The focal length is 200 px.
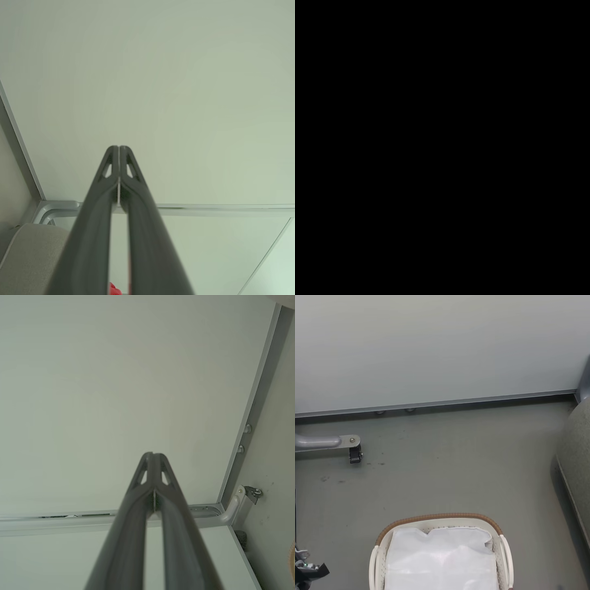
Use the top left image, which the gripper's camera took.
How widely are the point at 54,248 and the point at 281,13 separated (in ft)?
2.976

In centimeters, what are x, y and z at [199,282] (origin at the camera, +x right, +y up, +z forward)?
(30.3, -79.6, 123.6)

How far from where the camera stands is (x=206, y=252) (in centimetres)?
106.3

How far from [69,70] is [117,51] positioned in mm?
153

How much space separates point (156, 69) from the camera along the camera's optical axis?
1.891 ft

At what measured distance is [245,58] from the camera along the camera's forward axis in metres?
0.566

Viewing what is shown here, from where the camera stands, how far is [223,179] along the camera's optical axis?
2.680 ft

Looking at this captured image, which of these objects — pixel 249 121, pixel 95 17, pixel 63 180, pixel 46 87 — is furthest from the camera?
pixel 63 180

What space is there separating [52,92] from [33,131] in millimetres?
179

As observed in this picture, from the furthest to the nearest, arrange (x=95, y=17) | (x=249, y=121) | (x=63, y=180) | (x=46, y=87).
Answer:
(x=63, y=180)
(x=249, y=121)
(x=46, y=87)
(x=95, y=17)

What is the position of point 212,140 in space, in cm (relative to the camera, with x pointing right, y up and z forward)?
(21.7, 2.5, 71.6)

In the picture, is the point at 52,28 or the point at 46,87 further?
the point at 46,87

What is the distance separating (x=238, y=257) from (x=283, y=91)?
2.816 feet

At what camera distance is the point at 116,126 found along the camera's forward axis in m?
0.676

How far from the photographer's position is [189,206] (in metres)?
0.912

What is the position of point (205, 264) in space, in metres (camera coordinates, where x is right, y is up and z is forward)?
(0.304, -0.627, 1.128)

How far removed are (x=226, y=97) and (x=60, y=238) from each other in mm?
702

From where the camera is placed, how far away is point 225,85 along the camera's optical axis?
607mm

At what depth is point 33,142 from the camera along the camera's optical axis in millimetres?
693

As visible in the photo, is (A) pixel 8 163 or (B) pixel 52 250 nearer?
(B) pixel 52 250

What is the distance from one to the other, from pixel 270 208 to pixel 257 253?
1.102 ft

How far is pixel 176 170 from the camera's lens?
0.798 m

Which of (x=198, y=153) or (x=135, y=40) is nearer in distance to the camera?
(x=135, y=40)
